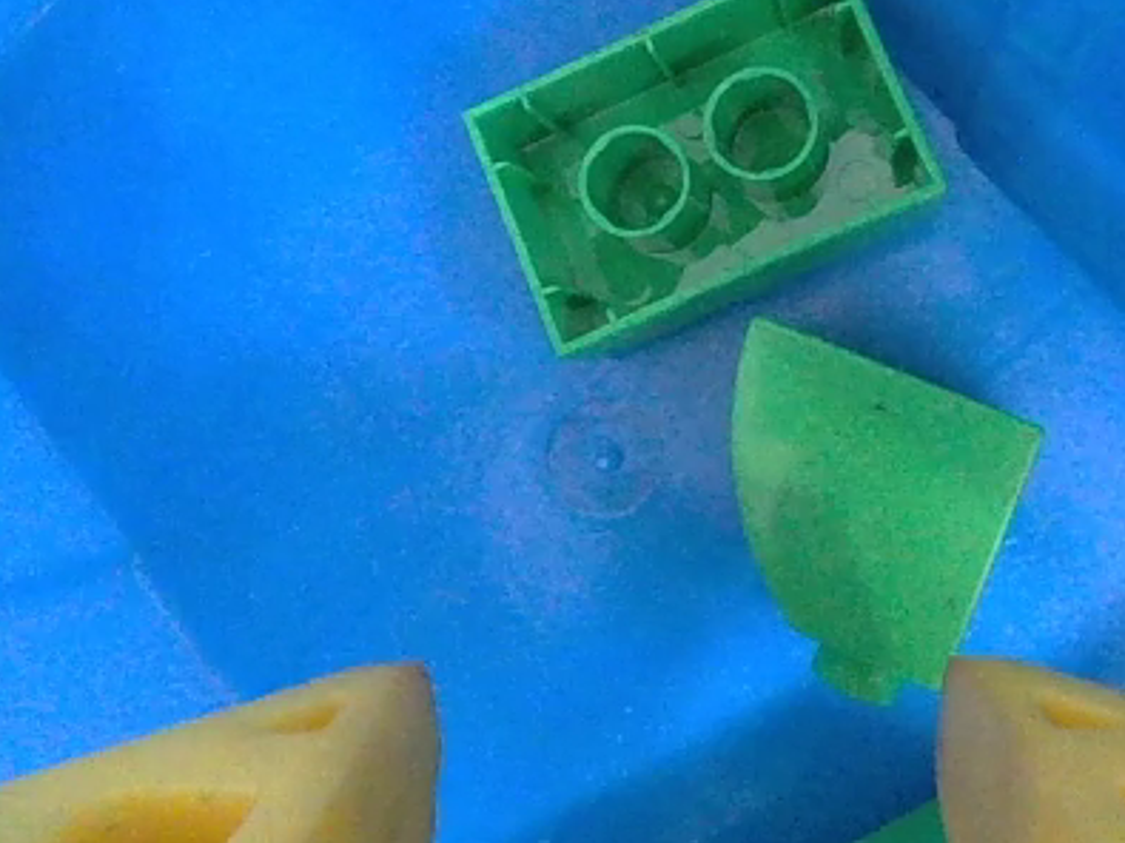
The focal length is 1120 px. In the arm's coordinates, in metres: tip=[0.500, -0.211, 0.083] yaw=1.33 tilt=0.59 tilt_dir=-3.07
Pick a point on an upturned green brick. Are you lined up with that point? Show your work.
Upturned green brick: pixel (696, 183)
Going straight down, the gripper lands at: (767, 618)
Error right in the picture ≈ -0.005 m
Error up in the picture ≈ 0.053 m
Picture right, in the arm's axes = (cos(yaw), sin(yaw)) = (cos(1.33), sin(1.33)) = (0.238, 0.971)
Picture up, in the arm's axes = (-sin(yaw), cos(yaw)) = (-0.971, 0.238)
Move = error right × picture right + error up × picture up = -0.005 × (0.238, 0.971) + 0.053 × (-0.971, 0.238) = (-0.053, 0.008) m
Goal = tip + move = (0.500, -0.211) + (-0.053, 0.008) = (0.447, -0.203) m
Length of the move = √((-0.053)² + 0.008²) = 0.054 m
Lined up (within 0.02 m)? 0.054 ≥ 0.02, so no
